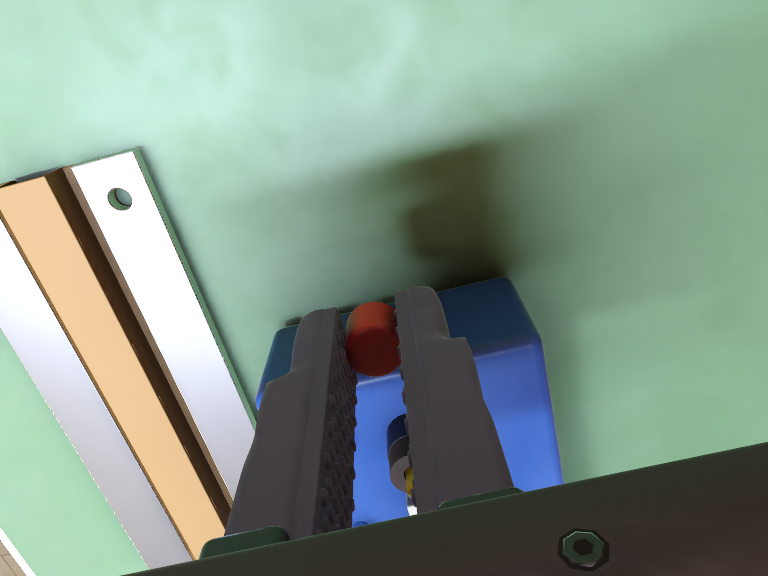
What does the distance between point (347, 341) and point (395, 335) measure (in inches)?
0.47

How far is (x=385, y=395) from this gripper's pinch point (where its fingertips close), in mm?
32

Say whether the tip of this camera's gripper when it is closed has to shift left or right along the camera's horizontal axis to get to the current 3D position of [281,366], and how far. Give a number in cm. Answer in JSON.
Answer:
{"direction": "left", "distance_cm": 3.1}

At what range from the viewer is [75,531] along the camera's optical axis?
10.42 inches

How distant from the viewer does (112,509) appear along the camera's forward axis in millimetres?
251

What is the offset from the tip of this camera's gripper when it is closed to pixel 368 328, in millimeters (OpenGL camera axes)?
(-1, 2, 13)

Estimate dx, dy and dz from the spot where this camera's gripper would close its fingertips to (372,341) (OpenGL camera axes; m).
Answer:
(0.000, -0.002, 0.012)

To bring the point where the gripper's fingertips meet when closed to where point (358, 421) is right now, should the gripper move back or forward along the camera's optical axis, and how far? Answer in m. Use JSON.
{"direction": "forward", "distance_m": 0.027}

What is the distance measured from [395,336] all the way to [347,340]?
1.2 cm

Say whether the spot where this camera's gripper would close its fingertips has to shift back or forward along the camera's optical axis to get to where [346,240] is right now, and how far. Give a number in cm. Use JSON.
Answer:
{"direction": "forward", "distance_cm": 5.5}

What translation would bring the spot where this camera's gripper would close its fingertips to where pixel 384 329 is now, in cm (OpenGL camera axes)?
(0.2, 0.1, 1.3)

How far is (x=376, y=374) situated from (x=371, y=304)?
0.71 inches

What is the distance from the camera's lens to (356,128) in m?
0.190

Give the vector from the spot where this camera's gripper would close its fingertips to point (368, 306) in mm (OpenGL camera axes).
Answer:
(-2, 7, 4)

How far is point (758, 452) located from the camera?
6.0cm

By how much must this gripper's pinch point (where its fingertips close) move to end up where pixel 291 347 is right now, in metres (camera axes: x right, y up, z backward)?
(-0.029, -0.009, -0.046)

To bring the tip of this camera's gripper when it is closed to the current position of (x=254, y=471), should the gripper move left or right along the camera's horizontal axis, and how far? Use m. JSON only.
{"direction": "left", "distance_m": 0.019}

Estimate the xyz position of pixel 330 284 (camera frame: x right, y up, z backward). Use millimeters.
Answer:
(-20, 1, -214)

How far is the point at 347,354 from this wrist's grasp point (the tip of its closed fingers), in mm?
13

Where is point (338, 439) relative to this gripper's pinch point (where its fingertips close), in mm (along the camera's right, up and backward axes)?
(-7, -18, 40)
